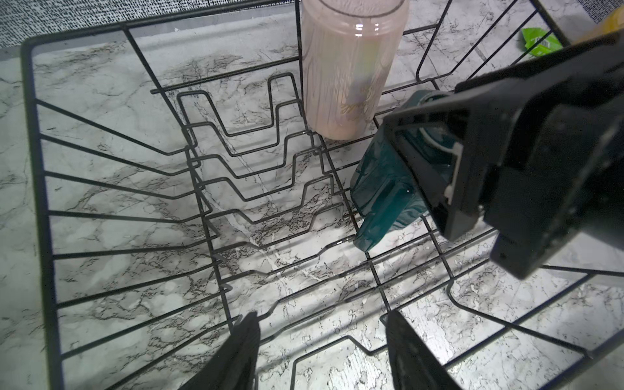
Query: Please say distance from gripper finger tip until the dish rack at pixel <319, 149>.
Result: 20.6 cm.
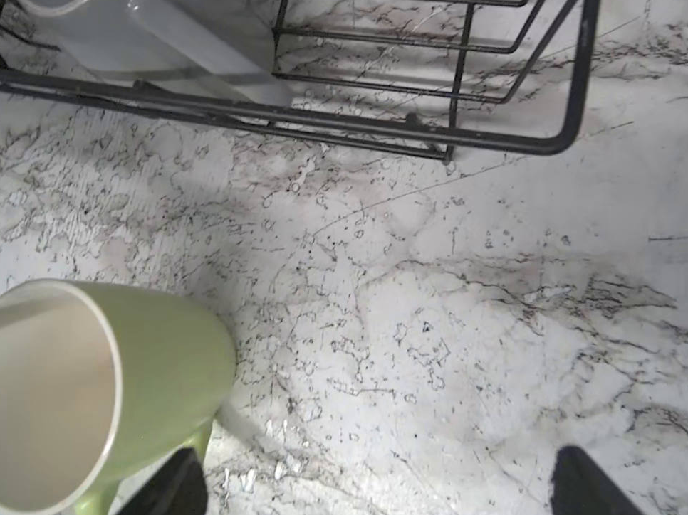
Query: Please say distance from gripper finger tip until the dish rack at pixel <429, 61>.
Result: 23.2 cm.
